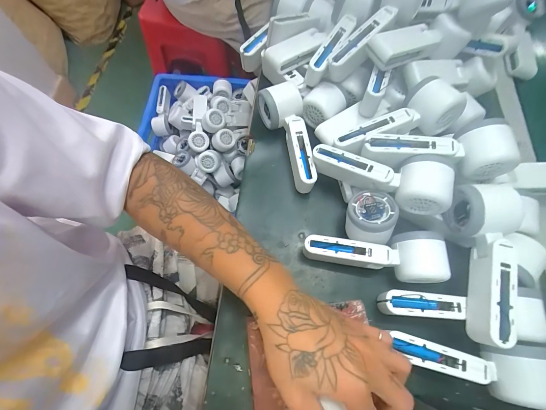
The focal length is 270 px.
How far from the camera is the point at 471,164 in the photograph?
31.2cm

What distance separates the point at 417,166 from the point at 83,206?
35.0 cm

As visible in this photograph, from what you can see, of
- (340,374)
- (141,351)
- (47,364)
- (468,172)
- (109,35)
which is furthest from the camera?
(109,35)

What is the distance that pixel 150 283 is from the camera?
0.44 meters

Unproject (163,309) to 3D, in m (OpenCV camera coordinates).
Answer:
(-0.177, 0.169, 0.440)

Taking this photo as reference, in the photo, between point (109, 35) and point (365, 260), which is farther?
point (109, 35)

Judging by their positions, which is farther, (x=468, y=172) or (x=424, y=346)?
(x=468, y=172)

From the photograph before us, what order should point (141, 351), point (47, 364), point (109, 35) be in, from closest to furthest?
point (47, 364)
point (141, 351)
point (109, 35)

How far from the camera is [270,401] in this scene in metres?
0.26

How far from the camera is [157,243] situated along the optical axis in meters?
0.50

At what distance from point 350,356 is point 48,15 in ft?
6.61

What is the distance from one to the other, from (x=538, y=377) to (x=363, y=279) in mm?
178

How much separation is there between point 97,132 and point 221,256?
0.577 feet

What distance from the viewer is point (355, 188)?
368mm

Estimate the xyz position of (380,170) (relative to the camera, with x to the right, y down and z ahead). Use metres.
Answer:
(0.127, -0.040, 0.322)

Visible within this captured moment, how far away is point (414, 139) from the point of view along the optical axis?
32.2 cm

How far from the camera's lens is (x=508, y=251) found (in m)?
0.28

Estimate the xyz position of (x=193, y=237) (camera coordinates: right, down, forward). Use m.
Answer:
(-0.080, 0.033, 0.272)

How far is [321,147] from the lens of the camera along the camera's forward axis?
35.3 cm

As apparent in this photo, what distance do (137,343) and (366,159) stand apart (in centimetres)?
40.0

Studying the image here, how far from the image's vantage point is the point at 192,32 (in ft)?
3.10

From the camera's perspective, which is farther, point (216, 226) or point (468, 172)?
point (468, 172)

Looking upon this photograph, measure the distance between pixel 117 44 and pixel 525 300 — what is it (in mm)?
1958
